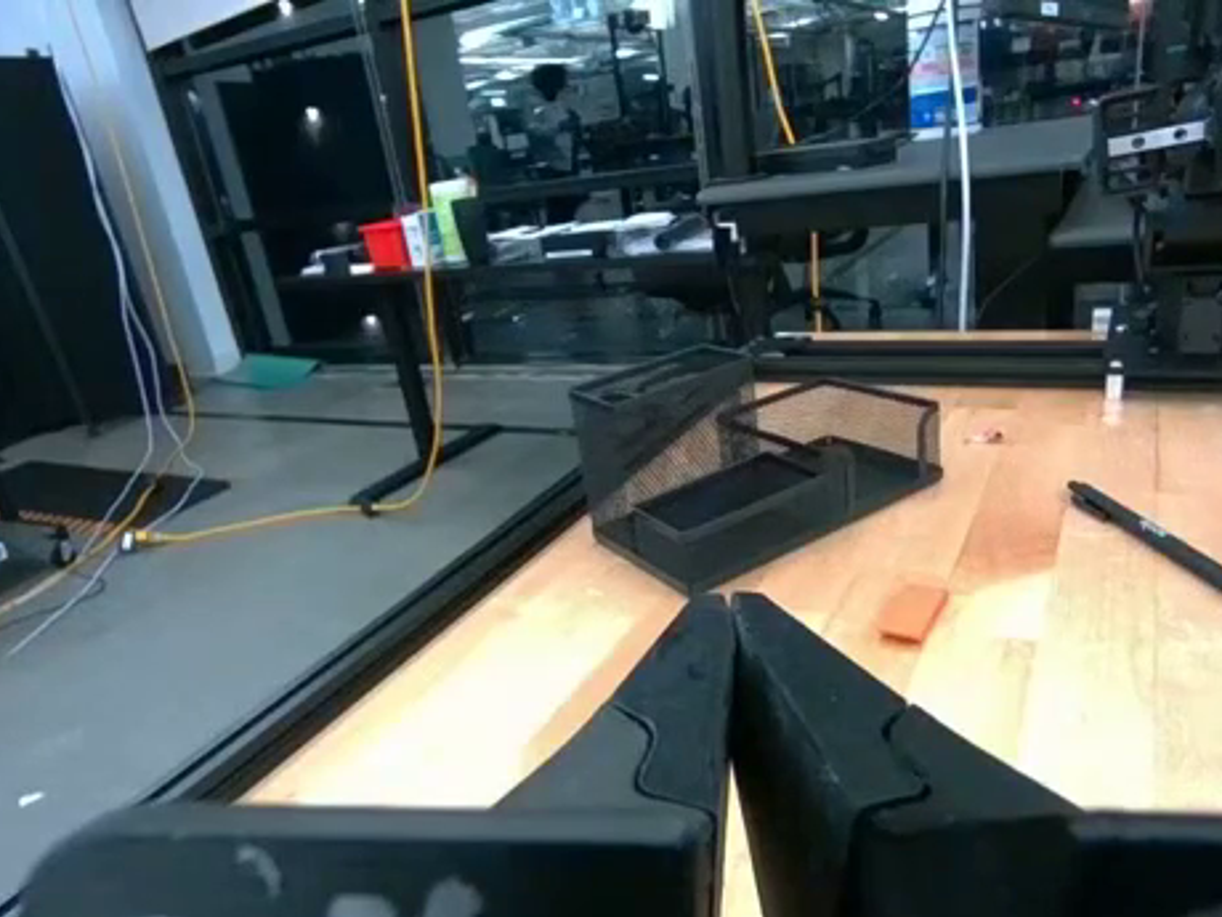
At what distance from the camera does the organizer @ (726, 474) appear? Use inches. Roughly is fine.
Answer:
21 inches
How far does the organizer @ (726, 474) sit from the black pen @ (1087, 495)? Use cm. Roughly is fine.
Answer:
21 centimetres
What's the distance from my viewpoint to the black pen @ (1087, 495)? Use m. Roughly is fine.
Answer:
0.49 metres
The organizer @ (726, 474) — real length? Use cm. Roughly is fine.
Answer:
22 centimetres
